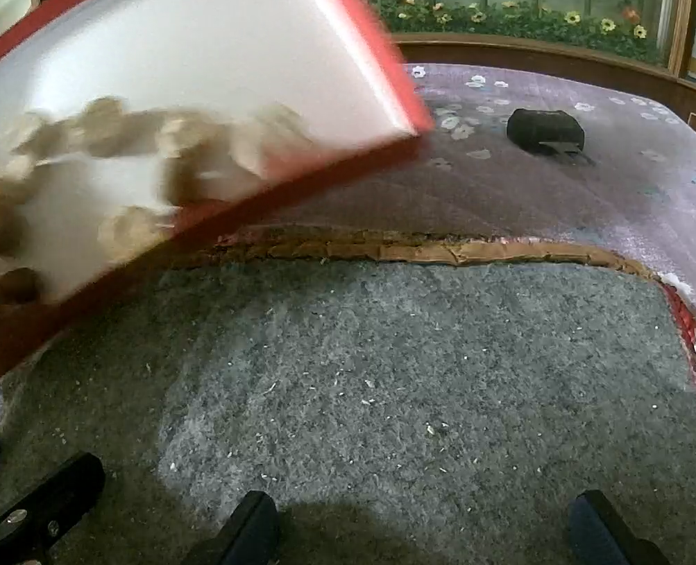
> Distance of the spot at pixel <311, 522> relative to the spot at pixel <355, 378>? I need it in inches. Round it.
2 inches
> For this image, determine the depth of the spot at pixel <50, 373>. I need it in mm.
170 millimetres
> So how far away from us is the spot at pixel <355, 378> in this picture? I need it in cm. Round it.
14 centimetres
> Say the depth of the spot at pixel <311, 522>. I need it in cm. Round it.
11 centimetres
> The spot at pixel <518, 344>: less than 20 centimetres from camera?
yes
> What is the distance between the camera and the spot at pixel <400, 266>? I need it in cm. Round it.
18 centimetres
